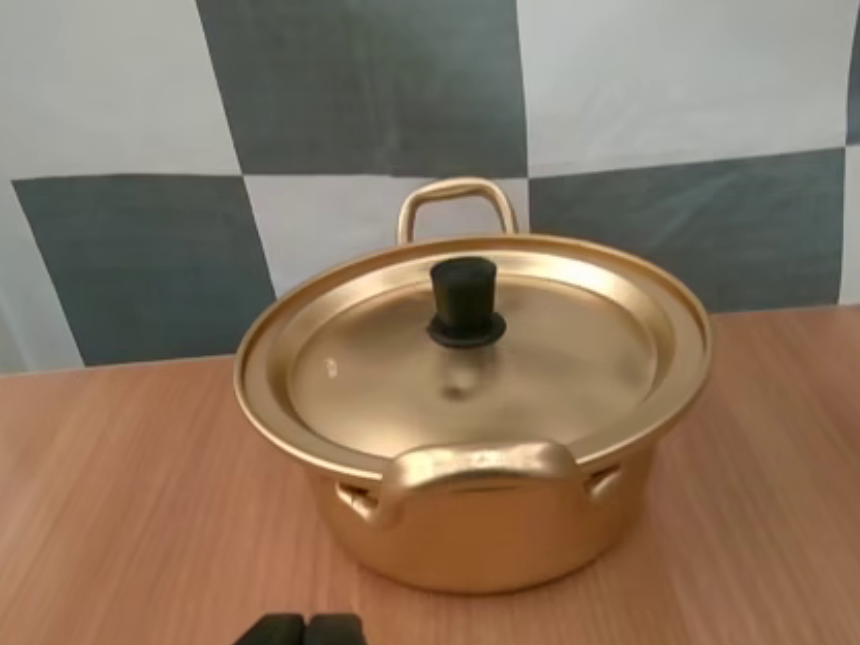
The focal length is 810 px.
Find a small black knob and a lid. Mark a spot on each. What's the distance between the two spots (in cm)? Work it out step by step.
Small black knob: at (468, 321), depth ≈ 28.2 cm
Lid: at (509, 335), depth ≈ 29.1 cm
Gap in the image plane ≈ 1.6 cm
Depth gap = 29.1 − 28.2 = 0.9 cm
Distance = √(gap in the image plane² + depth gap²) = √(1.6² + 0.9²) = 1.8 cm
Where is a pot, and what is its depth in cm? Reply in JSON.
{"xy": [472, 393], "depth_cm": 26.2}
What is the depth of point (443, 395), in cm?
26.4
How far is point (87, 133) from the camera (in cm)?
45.1
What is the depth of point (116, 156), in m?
0.454
